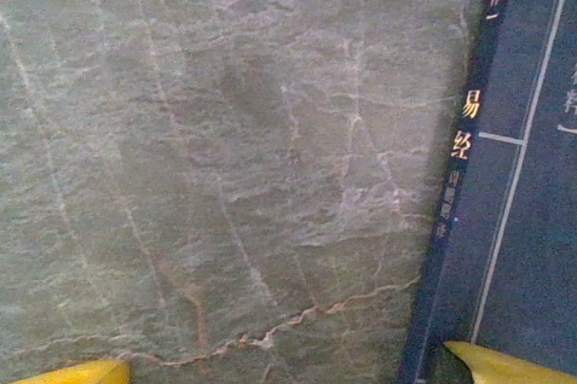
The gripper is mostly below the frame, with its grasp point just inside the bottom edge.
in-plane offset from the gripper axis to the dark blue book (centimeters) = 5 right, 2 up
